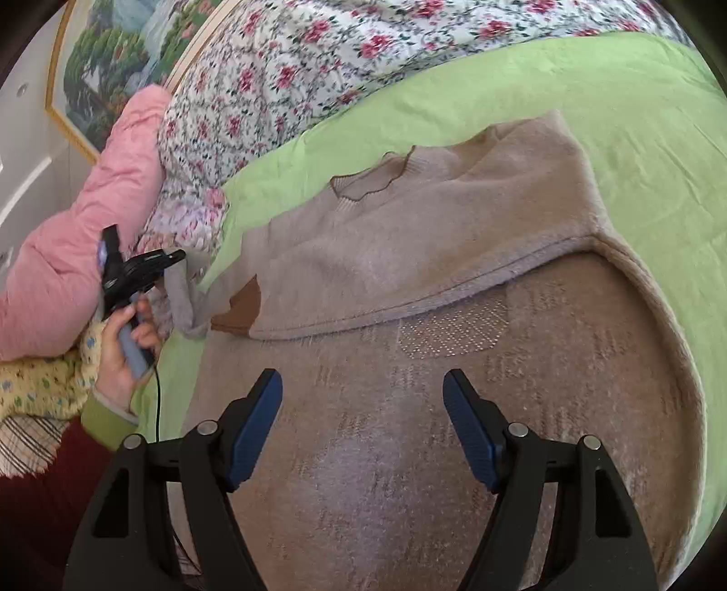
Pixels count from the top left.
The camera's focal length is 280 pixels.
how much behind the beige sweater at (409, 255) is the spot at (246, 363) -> around 2.5 in
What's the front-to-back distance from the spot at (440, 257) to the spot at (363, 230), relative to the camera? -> around 3.0 in
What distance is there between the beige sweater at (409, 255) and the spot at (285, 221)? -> around 11.1 in
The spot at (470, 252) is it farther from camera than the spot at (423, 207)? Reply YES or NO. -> NO
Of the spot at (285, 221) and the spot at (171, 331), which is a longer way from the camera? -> the spot at (171, 331)
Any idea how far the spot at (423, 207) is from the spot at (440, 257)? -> around 2.9 in
